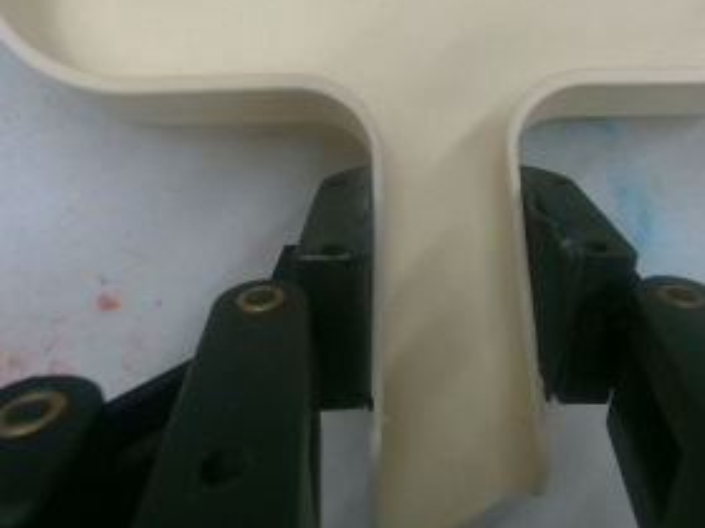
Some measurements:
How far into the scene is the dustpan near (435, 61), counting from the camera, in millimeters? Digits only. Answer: 107
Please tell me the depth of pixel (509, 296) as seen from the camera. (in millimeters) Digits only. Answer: 91
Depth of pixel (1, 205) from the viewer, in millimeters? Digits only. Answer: 128
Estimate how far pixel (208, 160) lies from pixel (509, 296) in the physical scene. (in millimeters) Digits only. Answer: 73
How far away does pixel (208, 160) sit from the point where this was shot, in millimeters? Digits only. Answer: 124
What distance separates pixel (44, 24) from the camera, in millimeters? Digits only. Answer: 106
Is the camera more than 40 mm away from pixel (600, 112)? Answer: Yep.
